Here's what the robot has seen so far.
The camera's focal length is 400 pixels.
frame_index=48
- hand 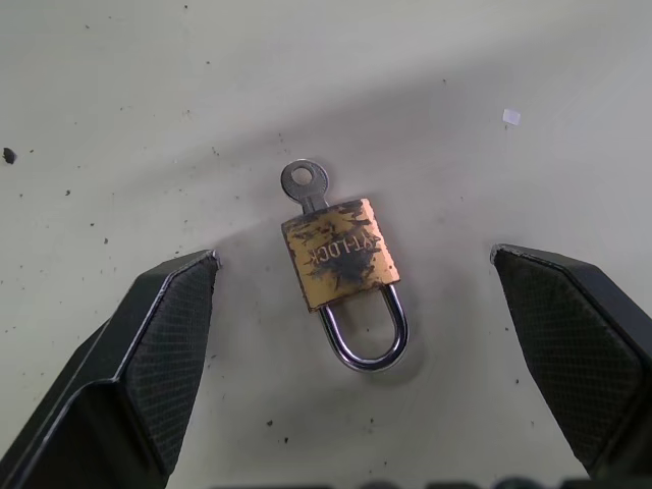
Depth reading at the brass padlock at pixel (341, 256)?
About 9.9 cm.
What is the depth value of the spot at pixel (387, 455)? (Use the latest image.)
9.4 cm, roughly.
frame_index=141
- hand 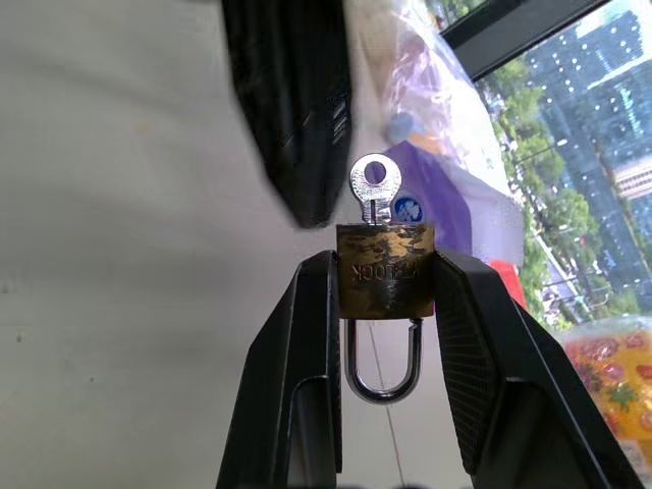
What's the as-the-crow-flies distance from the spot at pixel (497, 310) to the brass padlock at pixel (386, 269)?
Around 3.1 cm.
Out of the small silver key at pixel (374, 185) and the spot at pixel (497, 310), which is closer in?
The spot at pixel (497, 310) is nearer.
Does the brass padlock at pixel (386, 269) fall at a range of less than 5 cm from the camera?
No.
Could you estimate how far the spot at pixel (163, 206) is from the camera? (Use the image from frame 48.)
The depth is 11.1 cm.
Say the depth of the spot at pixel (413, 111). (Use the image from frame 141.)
I'd estimate 40.5 cm.
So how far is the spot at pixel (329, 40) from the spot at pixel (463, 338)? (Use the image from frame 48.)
Around 9.7 cm, point to point.
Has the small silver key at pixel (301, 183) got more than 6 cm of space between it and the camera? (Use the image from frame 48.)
Yes.
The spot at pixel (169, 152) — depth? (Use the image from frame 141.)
The camera is 21.3 cm from the spot at pixel (169, 152).
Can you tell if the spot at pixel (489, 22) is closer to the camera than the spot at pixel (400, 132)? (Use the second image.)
No.
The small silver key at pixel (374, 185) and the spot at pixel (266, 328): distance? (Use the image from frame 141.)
~4.9 cm
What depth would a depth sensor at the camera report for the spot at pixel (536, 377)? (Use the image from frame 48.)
Maybe 8.3 cm.
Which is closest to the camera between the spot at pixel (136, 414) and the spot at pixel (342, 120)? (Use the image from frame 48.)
The nearer one is the spot at pixel (136, 414).
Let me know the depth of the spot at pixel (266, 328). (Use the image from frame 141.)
Looks like 7.0 cm.
